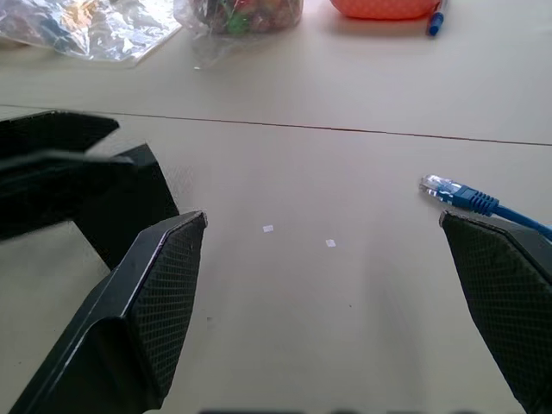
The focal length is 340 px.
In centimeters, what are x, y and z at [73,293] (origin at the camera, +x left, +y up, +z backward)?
(9.4, -4.2, -16.0)

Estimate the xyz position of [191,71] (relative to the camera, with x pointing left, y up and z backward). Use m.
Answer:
(0.078, 0.132, -0.332)

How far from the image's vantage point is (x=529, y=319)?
6.5 cm

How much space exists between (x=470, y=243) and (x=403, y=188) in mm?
112

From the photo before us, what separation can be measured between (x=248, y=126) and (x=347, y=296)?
15.2cm

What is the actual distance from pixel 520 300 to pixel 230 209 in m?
0.147

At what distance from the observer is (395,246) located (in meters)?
0.165

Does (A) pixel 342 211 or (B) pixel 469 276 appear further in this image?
(A) pixel 342 211

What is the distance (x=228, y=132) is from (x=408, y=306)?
171 millimetres

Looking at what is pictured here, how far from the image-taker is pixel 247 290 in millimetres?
152

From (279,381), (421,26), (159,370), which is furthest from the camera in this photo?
(421,26)

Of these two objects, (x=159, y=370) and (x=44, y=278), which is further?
(x=44, y=278)

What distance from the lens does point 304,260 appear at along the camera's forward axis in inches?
6.53

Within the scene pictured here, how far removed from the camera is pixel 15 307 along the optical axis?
0.525 feet

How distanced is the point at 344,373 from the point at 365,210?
0.086 metres

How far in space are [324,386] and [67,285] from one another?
12.8 centimetres

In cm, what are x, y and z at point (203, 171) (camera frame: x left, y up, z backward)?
(4.5, 2.3, -22.1)

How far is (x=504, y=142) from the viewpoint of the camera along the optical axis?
0.699ft

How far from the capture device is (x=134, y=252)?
0.072 m

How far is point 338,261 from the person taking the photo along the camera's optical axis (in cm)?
16.3

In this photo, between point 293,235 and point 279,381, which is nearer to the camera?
point 279,381

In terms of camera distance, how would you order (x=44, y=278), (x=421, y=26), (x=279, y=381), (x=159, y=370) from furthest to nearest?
1. (x=421, y=26)
2. (x=44, y=278)
3. (x=279, y=381)
4. (x=159, y=370)

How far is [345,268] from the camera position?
6.31 inches
